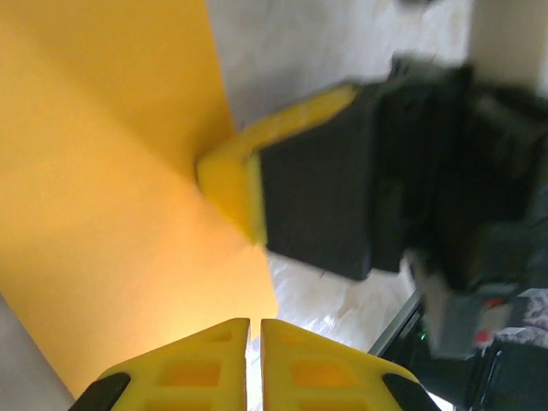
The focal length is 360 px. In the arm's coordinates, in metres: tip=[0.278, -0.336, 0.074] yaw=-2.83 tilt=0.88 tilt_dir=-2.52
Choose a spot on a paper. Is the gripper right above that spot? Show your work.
Paper: at (84, 163)
Where the gripper would land: (136, 275)
Error right in the picture ≈ -0.015 m
Error up in the picture ≈ 0.042 m
Picture right, in the arm's axes = (cos(yaw), sin(yaw)) = (cos(-2.83), sin(-2.83)) = (-0.952, -0.307)
Picture up, in the arm's axes = (-sin(yaw), cos(yaw)) = (0.307, -0.952)
Move = error right × picture right + error up × picture up = -0.015 × (-0.952, -0.307) + 0.042 × (0.307, -0.952) = (0.027, -0.035) m
Goal = tip + move = (0.278, -0.336) + (0.027, -0.035) = (0.305, -0.371) m
Distance to move = √(0.027² + (-0.035)²) = 0.044 m
Lined up (within 0.02 m)? 0.044 ≥ 0.02, so no
